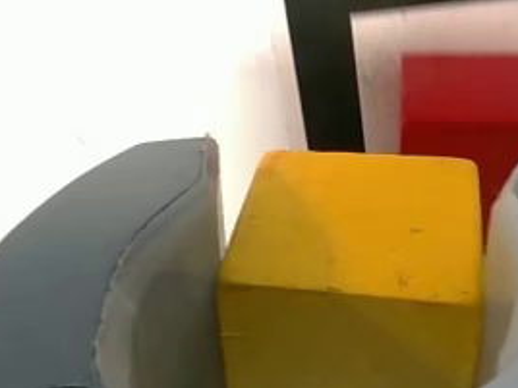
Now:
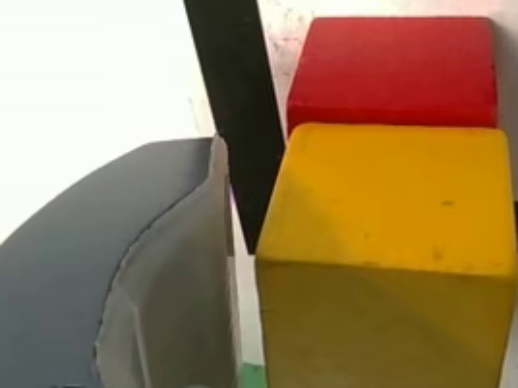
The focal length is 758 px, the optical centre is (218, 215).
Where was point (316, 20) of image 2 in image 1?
[404, 56]
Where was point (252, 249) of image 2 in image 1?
hidden
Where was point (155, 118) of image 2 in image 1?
[251, 138]
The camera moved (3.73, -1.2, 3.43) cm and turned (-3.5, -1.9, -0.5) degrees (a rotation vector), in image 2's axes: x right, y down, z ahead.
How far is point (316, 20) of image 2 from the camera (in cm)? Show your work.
Match in image 1: (404, 56)
Lens distortion: small
Corrected for the turn = (404, 56) rotated by (3.5, 1.9, 0.5) degrees = (436, 7)
Shift in x = 436 - 316 = 120 px
Pixels from centre = 436 - 218 = 218 px
Depth = (focal length × move right - pixels from centre × move ahead) / shift = (758 × 3.73 - 218 × 3.43) / 120 = (2827.34 - 747.74) / 120 = 2079.6 / 120 = 17.3 cm
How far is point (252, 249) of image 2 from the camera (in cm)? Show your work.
Match in image 1: hidden, so can't triangulate
Depth by eye ≈ 23.0 cm
